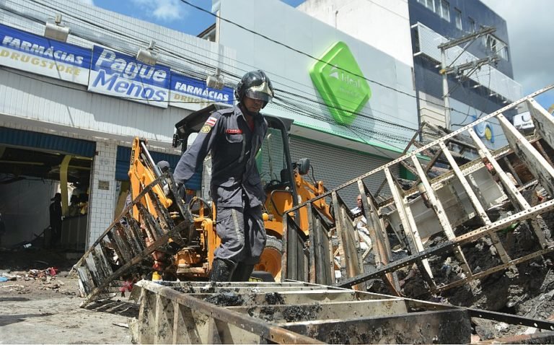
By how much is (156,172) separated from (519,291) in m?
4.18

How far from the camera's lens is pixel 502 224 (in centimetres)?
334

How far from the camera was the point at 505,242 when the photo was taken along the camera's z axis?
4.76 meters

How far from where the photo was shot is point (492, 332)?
134 inches

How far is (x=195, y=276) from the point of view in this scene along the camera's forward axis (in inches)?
181

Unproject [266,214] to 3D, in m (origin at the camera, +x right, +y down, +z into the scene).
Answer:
(-0.14, 0.55, 5.11)

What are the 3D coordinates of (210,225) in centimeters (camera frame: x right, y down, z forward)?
(-75, 59, 437)

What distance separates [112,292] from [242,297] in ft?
10.6

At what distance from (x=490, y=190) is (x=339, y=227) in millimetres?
2086

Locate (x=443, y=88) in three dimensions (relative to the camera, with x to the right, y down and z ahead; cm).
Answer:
(713, -359, 1664)

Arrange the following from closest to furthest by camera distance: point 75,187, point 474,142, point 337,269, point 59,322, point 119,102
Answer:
point 59,322
point 474,142
point 337,269
point 119,102
point 75,187

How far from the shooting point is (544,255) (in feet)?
13.8

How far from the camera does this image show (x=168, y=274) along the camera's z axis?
4.62 metres

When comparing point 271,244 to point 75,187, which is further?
point 75,187

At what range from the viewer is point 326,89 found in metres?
12.9

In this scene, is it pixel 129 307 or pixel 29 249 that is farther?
pixel 29 249

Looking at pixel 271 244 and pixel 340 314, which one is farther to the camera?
pixel 271 244

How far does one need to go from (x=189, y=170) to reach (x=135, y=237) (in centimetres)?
160

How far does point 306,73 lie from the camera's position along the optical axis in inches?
492

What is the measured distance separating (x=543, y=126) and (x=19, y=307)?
6038 millimetres

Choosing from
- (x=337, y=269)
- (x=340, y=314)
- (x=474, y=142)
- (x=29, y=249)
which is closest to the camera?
(x=340, y=314)

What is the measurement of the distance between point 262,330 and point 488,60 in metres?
20.2

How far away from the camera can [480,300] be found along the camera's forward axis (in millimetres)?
4250
